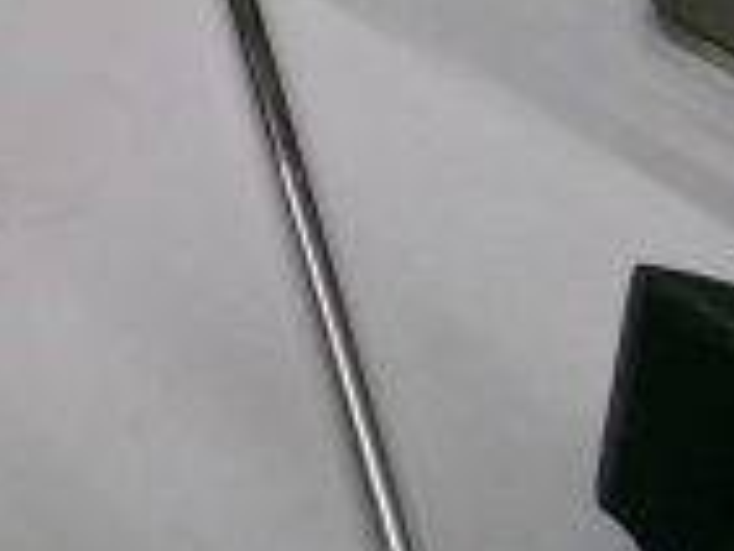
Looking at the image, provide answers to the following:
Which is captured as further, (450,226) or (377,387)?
(450,226)

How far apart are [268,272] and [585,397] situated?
0.049 meters

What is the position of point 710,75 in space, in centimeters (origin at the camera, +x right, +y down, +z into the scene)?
(5.8, -3.5, 21.6)

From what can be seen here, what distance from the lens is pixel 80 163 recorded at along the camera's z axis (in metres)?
0.191

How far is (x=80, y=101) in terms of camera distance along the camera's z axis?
0.201m

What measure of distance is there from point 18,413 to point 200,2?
9.9 cm

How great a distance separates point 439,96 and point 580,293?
47 millimetres

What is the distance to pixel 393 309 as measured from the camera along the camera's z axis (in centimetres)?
17.7

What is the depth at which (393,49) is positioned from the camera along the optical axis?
0.708ft

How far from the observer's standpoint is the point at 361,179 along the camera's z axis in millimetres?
194

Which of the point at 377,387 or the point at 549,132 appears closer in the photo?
the point at 377,387

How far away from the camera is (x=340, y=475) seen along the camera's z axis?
158mm

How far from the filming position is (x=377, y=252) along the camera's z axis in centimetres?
18.4

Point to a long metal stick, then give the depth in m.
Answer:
[314,262], 0.180 m

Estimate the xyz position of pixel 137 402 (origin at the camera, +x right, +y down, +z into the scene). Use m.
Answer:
(-0.033, 0.018, 0.161)

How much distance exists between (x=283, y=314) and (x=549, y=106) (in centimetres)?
6.5

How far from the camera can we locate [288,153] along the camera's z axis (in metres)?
0.194
